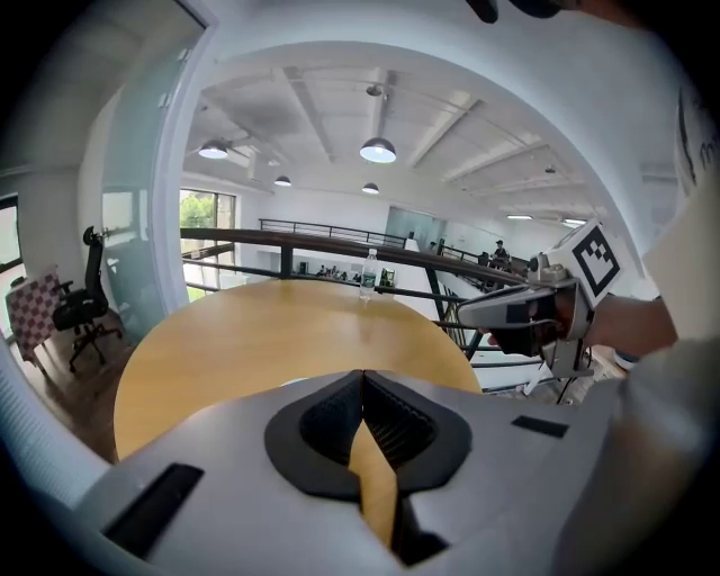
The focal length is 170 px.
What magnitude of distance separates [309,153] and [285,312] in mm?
6298

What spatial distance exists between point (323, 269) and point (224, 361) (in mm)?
6297

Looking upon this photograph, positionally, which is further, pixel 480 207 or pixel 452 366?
pixel 480 207

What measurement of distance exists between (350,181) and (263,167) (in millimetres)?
3097

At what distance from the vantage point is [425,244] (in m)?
6.78

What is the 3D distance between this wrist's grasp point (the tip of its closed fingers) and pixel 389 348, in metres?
0.40

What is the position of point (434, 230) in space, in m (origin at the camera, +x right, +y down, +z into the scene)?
(3.116, -2.369, 6.561)

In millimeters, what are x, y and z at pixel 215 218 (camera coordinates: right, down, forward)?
(-4472, -2103, 4099)

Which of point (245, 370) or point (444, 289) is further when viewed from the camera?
point (444, 289)

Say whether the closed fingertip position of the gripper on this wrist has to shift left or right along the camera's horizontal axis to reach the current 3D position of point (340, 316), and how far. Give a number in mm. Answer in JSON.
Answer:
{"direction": "left", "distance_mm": 79}

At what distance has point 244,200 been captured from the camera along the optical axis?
484.4cm

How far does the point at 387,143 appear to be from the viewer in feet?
6.25

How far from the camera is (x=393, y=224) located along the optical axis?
6.44 meters

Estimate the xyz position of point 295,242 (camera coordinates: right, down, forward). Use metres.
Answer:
(-0.343, -0.235, 0.851)

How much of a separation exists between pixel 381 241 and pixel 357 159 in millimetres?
3189

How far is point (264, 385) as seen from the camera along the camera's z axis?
0.29m

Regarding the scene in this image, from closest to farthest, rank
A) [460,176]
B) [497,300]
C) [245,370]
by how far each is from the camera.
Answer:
[497,300] → [245,370] → [460,176]

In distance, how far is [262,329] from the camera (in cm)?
45.6

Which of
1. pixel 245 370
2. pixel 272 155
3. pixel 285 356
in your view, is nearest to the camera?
pixel 245 370

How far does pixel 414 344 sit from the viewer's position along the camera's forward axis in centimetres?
50.8

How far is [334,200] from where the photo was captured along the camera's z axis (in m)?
5.89

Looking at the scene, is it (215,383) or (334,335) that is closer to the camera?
(215,383)

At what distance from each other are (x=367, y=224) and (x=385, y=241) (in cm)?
98.7

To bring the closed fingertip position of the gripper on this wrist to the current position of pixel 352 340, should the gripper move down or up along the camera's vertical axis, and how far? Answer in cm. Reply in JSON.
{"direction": "down", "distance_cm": 10.6}

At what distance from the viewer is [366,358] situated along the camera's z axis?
42.5 centimetres

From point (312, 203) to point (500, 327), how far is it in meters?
6.87

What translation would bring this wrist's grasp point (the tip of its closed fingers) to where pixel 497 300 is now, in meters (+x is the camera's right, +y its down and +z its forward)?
(0.139, -0.038, 0.042)
